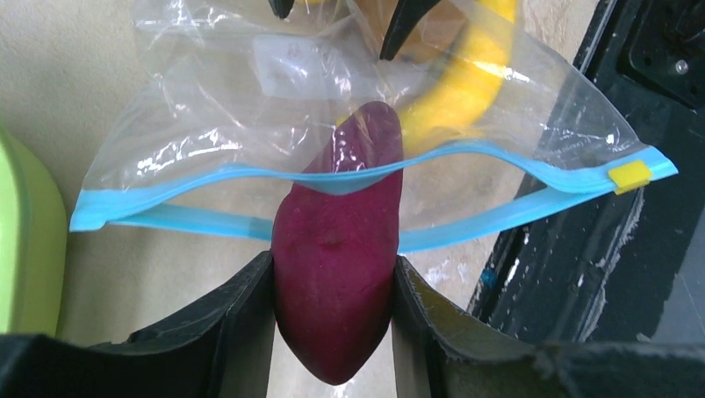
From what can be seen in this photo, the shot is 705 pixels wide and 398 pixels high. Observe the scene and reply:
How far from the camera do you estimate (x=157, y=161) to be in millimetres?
177

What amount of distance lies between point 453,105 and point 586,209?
0.402 feet

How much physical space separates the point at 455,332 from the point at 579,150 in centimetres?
17.7

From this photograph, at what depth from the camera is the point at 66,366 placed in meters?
0.040

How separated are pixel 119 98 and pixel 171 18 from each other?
0.053m

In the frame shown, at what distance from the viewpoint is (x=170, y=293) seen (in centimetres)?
20.7

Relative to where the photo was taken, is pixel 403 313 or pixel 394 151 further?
pixel 394 151

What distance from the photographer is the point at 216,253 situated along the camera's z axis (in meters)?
0.212

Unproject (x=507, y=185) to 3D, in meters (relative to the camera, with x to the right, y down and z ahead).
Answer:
(0.101, -0.009, 0.245)

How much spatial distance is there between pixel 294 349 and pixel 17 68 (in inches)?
8.31

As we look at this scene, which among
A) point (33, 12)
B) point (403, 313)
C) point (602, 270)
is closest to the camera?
point (403, 313)

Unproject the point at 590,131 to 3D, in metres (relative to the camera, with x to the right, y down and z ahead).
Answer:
(0.136, -0.039, 0.213)

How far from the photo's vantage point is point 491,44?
0.698 feet

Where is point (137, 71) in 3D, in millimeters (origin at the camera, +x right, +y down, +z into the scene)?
(-118, -70, 208)

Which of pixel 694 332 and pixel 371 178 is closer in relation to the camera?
pixel 371 178

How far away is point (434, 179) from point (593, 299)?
5.26 inches

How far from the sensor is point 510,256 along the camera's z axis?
24.2 cm

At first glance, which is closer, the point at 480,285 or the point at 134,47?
the point at 134,47

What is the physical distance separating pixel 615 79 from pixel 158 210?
295mm

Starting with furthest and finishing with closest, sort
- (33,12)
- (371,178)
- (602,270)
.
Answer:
1. (602,270)
2. (33,12)
3. (371,178)

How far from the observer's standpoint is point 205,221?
16.6 cm

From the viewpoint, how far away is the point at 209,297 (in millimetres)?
96

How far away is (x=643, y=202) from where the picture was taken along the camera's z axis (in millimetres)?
253
